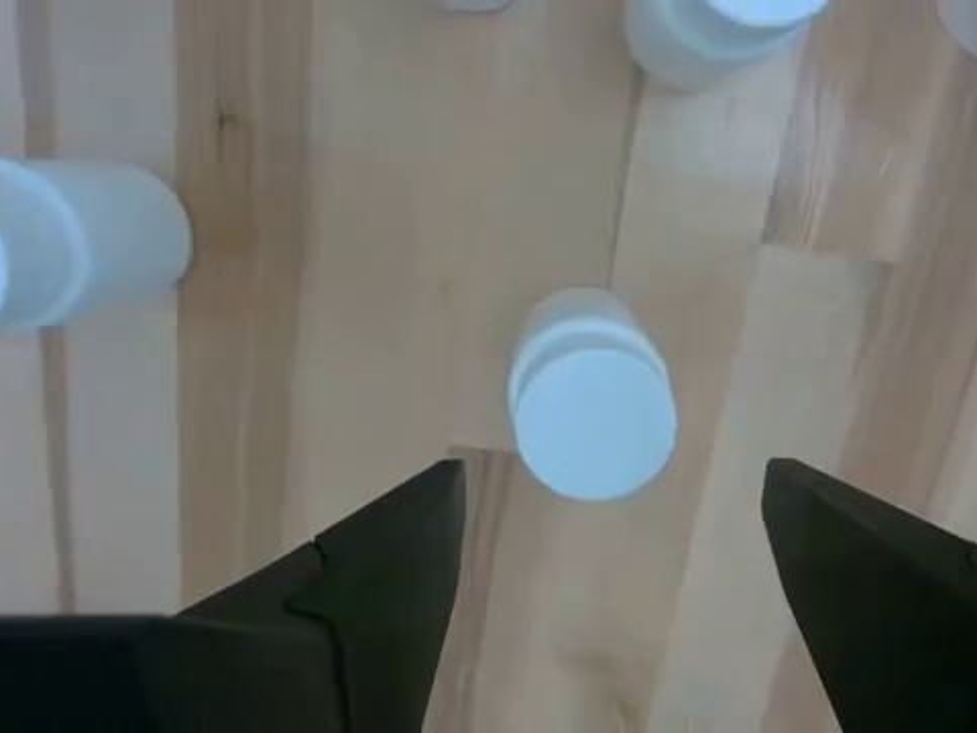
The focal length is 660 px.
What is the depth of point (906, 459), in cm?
22.3
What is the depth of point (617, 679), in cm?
24.9
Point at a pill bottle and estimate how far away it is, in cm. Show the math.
Position in the image: (593, 398)
Edge pixels: (510, 411), (667, 378)
Size in pixels = √((667 − 510)² + (411 − 378)²) = 160 px
Actual size ≈ 3.4 cm
Distance from the camera = focal length × actual size ÷ size in pixels = 660 × 3.4 ÷ 160 = 14.0 cm
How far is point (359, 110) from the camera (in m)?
0.191
